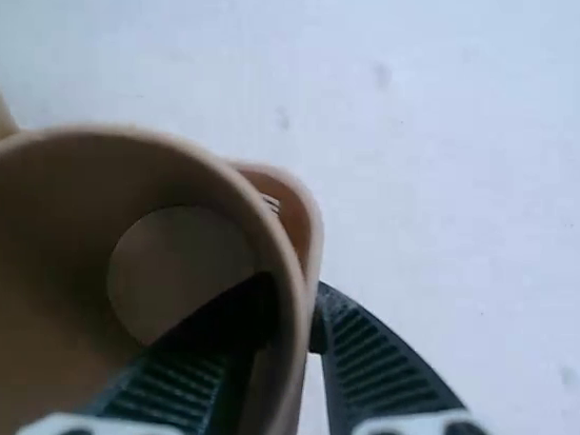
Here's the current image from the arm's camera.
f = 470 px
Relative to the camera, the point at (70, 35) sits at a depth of 29.6 centimetres.
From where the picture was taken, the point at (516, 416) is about 28.2 centimetres away.
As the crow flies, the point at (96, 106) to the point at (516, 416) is 31.4 centimetres.
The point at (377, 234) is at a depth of 29.2 centimetres.
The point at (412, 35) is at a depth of 31.6 centimetres.
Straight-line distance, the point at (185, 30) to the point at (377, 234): 17.6 centimetres.
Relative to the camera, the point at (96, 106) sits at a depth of 29.1 centimetres.
